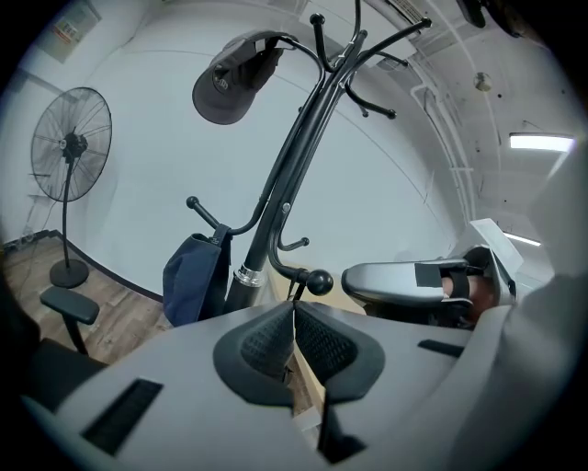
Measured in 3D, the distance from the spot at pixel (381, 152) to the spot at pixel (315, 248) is 1.3 m.
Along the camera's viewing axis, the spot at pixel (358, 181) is 1.3 m out.
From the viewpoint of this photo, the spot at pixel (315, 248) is 1.3 m away.
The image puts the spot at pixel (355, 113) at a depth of 1.1 m.
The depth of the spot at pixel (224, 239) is 0.2 m.
